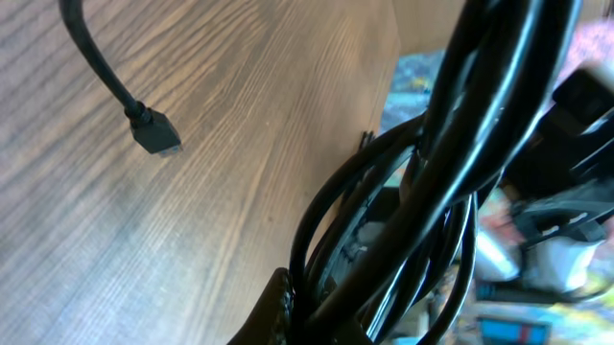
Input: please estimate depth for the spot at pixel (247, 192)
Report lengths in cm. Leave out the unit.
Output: 32.4
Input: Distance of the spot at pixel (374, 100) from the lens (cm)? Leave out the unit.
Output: 67.0
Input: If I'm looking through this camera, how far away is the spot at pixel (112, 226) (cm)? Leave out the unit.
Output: 20.6
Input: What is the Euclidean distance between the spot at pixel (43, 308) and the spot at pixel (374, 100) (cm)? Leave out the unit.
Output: 62.1
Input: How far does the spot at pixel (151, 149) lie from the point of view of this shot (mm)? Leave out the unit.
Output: 226
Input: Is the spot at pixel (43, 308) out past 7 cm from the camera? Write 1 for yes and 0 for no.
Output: 1
